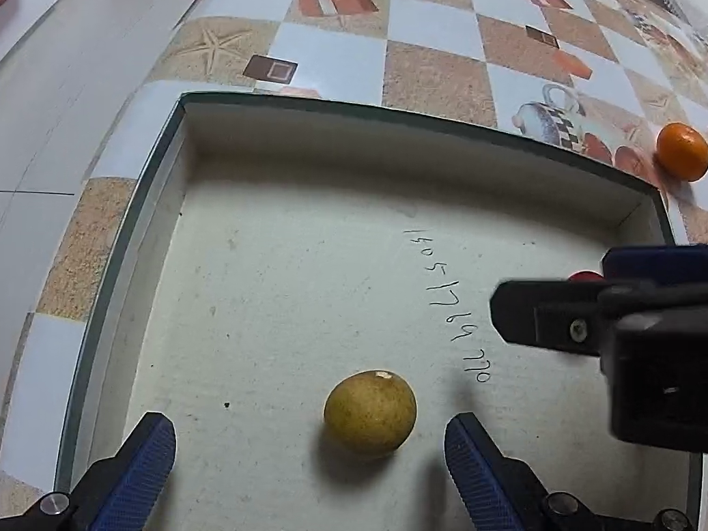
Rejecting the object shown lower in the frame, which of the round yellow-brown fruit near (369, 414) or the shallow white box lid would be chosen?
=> the shallow white box lid
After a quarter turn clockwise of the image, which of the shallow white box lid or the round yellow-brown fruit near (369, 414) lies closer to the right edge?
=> the shallow white box lid
